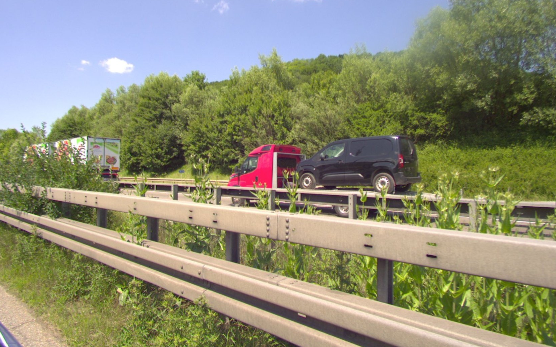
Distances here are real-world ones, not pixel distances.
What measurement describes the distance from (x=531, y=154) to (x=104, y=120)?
2133 inches

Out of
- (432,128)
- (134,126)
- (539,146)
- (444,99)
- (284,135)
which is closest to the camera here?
(539,146)

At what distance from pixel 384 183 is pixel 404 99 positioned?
26.5 metres

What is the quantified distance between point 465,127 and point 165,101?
35385 mm

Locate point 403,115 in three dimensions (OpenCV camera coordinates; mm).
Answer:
(9187, -4213, 25037)

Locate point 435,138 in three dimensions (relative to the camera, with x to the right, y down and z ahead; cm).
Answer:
(1137, -246, 2472)

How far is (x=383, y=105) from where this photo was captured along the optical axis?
92.5 ft

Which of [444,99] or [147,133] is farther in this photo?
[147,133]

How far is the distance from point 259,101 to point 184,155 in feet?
50.0

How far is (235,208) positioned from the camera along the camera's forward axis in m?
13.8

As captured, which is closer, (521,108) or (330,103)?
(521,108)

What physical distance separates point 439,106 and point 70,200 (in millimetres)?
26082

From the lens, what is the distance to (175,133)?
41871mm

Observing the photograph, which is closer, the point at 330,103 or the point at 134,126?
the point at 330,103

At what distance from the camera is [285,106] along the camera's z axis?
3013 cm

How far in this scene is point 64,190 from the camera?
4.79 meters

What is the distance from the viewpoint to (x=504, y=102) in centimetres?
2214

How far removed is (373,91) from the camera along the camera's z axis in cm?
2784

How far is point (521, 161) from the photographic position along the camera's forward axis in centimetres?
1956

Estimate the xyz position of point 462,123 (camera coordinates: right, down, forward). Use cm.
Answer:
(1278, -342, 2379)

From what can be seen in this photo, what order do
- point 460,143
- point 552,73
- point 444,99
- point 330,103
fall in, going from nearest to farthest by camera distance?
point 460,143 < point 552,73 < point 444,99 < point 330,103

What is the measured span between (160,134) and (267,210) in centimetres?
3212

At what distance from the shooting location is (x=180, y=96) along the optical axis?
149ft
